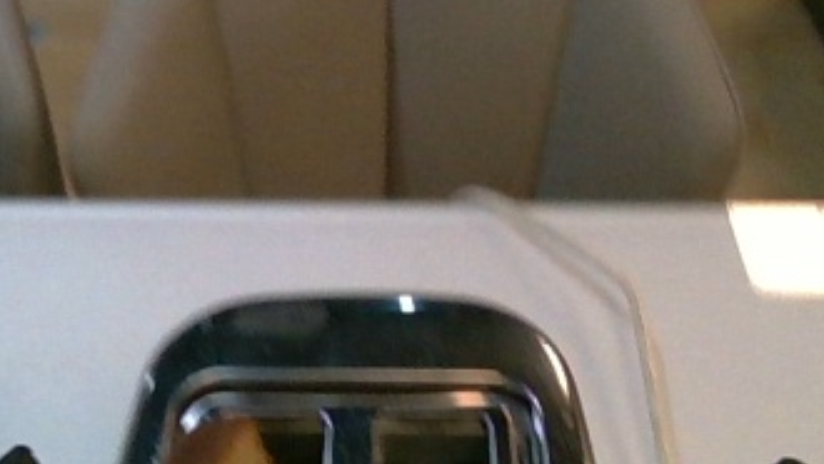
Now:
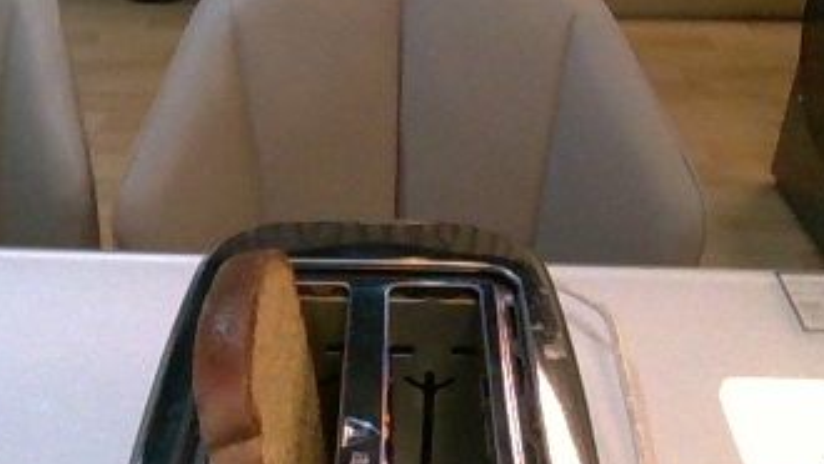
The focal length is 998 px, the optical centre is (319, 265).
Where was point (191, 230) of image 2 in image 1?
[156, 163]
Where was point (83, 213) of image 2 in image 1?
[35, 137]
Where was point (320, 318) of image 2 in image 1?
[294, 452]
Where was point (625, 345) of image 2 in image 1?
[648, 313]
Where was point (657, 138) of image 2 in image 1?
[689, 39]
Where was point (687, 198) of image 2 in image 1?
[721, 110]
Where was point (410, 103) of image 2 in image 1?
out of view
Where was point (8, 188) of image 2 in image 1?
out of view
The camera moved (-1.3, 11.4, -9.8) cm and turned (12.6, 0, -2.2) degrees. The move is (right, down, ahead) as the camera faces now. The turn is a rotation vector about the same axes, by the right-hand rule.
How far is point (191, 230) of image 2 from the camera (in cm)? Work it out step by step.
In image 1: (156, 163)
Lens distortion: small
Without the rotation = (156, 163) rotated by (-12.6, 0, 2.2) degrees = (156, 377)
Disparity in y = 377 − 230 = 147 px
Pixels from centre = 377 − 265 = 112 px
Depth = (focal length × move down − pixels from centre × move ahead) ÷ disparity = (998 × 11.4 − 112 × (-9.8)) ÷ 147 = (11377.2 − (-1097.6)) ÷ 147 = 12474.8 ÷ 147 = 84.9 cm
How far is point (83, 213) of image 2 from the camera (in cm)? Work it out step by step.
In image 1: (35, 137)
Lens distortion: small
Without the rotation = (35, 137) rotated by (-12.6, 0, 2.2) degrees = (37, 347)
Disparity in y = 347 − 213 = 134 px
Pixels from centre = 347 − 265 = 82 px
Depth = (focal length × move down − pixels from centre × move ahead) ÷ disparity = (998 × 11.4 − 82 × (-9.8)) ÷ 134 = (11377.2 − (-803.6)) ÷ 134 = 12180.8 ÷ 134 = 90.9 cm
